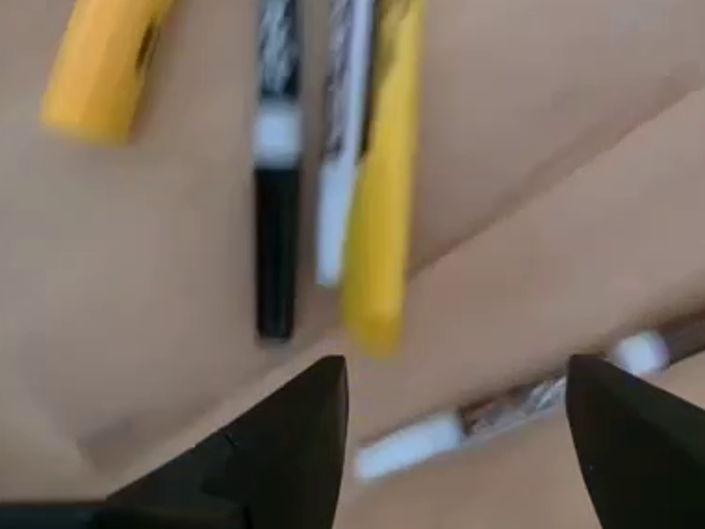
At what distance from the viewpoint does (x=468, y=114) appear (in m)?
0.155

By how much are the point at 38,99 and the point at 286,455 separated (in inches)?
4.87

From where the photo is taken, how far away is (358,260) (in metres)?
0.154

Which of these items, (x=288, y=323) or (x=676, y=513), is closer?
(x=676, y=513)

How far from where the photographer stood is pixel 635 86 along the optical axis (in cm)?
15.5

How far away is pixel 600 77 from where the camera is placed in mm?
154

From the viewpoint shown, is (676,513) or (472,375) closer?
(676,513)

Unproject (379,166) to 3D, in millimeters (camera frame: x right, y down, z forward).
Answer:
(7, -24, 148)

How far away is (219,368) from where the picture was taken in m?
0.168

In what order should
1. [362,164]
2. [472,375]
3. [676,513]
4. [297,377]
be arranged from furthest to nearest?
[472,375] > [362,164] > [297,377] > [676,513]

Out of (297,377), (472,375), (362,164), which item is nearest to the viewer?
(297,377)

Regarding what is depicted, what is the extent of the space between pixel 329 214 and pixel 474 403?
0.229 ft

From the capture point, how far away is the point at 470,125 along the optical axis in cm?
15.6

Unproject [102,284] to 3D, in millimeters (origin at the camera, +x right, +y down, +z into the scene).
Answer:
(-64, 5, 162)

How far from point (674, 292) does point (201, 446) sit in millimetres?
147

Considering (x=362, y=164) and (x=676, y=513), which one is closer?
(x=676, y=513)

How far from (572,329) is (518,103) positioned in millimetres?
66

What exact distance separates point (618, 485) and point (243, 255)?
4.29 inches

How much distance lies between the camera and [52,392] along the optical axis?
16.8 centimetres

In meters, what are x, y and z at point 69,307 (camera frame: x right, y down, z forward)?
(-0.073, 0.011, 0.163)

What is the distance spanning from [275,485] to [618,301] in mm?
133

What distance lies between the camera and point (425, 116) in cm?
15.5

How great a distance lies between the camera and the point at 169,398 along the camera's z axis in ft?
0.555
